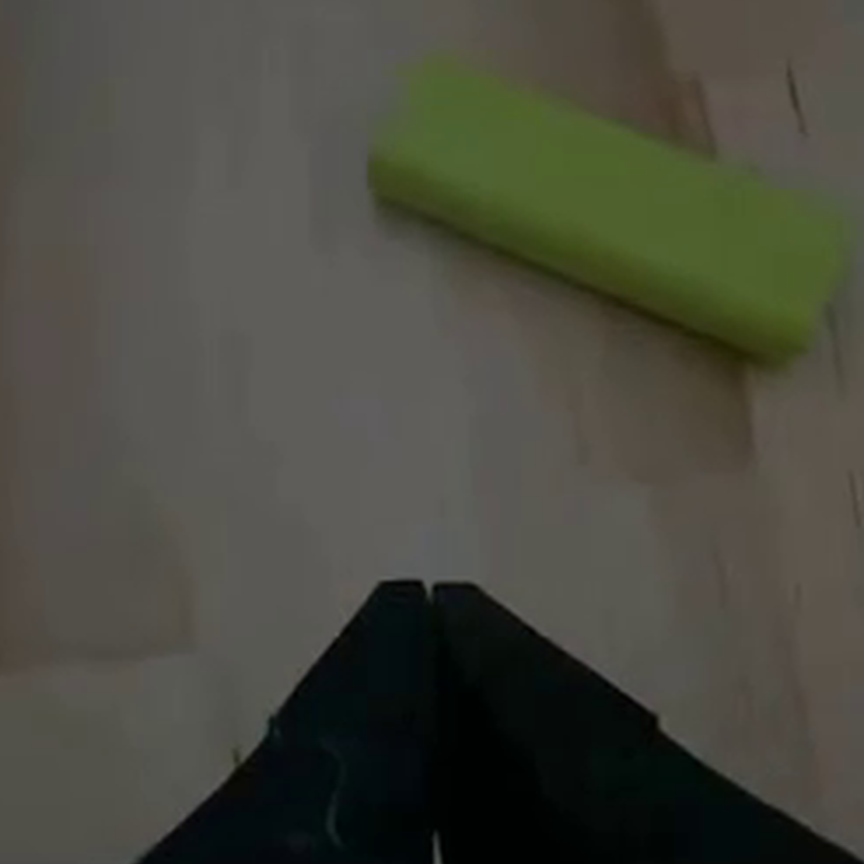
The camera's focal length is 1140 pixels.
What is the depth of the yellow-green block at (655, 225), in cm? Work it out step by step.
True size: about 7.5 cm
Endpoints: (393, 114), (831, 300)
Size in the image = sqrt((831 - 393)^2 + (300 - 114)^2) = 476 px
Distance = focal length * true size / size in the image = 1140 * 7.5 / 476 = 18.0 cm
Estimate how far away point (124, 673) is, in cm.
17.9
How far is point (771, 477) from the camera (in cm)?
18.0
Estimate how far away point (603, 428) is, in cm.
18.4
